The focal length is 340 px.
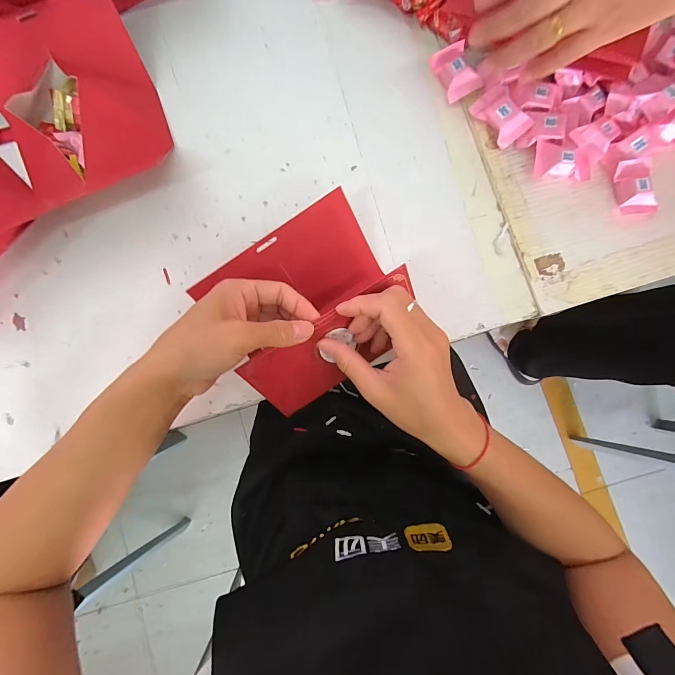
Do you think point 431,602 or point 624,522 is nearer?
point 431,602

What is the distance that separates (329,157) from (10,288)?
359 millimetres

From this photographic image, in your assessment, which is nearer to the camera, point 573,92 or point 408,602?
point 408,602

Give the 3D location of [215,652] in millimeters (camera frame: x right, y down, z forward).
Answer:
(-75, 194, 207)

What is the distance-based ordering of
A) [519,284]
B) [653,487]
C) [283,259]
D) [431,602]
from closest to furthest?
1. [431,602]
2. [283,259]
3. [519,284]
4. [653,487]

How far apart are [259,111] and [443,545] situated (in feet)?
1.443

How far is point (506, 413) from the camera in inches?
40.33

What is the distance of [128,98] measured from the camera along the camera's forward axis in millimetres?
333

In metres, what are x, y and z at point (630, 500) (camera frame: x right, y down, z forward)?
(1.002, 0.559, 1.149)

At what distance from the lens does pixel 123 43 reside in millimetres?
340

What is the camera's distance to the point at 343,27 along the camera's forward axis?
0.353 m

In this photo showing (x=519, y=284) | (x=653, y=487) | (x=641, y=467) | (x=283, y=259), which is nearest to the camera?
(x=283, y=259)

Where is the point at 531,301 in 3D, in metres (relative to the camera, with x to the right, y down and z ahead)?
(0.185, -0.034, 0.320)

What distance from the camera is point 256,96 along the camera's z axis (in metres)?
0.357

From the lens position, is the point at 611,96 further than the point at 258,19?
No

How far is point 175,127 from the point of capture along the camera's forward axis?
35.6 centimetres

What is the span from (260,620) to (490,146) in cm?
44.1

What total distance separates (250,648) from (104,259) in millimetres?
357

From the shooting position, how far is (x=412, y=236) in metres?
0.331

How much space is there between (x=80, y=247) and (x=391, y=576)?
0.416m

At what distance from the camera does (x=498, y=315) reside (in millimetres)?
321

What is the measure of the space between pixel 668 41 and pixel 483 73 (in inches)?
6.73

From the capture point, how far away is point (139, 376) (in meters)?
0.219
